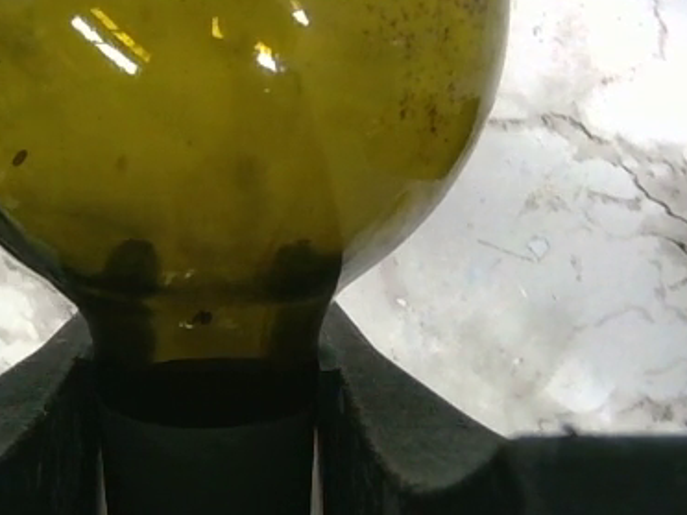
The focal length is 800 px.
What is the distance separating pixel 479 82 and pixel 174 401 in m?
0.055

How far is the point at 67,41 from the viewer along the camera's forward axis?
7.6 centimetres

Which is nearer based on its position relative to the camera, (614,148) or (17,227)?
(17,227)

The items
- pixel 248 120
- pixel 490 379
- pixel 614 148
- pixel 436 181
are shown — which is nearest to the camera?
pixel 248 120

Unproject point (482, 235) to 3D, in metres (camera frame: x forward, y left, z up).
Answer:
(0.246, -0.041, 0.007)

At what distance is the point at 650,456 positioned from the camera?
0.037m

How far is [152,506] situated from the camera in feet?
0.347

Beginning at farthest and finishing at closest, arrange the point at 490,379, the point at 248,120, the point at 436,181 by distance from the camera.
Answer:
the point at 490,379 > the point at 436,181 > the point at 248,120

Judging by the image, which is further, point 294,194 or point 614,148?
point 614,148

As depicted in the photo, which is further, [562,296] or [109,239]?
[562,296]

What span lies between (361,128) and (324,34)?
11 millimetres

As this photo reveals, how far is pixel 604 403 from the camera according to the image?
0.268m

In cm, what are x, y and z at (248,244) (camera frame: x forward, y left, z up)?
(8.9, 1.1, 0.1)

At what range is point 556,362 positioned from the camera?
0.859ft

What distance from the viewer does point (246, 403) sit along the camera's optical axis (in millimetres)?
104

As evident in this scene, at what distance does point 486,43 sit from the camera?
9.9 centimetres

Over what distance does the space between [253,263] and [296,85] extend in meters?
0.021

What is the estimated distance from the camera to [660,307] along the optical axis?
0.842 feet

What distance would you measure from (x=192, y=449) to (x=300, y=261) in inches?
1.16

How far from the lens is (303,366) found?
4.34 inches

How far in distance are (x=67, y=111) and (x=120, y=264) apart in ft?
0.063

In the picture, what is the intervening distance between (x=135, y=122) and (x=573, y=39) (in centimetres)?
17.6

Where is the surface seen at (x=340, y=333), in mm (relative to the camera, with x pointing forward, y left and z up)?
(116, 1, -11)
